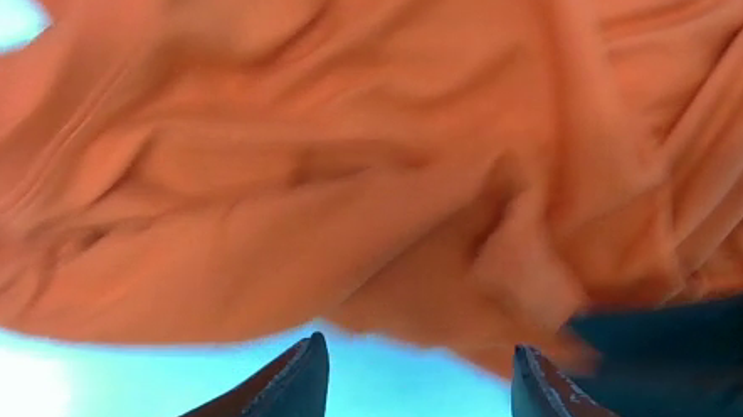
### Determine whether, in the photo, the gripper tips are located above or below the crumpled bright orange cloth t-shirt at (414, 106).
Below.

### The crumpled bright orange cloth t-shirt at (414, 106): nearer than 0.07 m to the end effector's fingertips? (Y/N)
N.

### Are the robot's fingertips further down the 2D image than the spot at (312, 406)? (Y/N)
N.

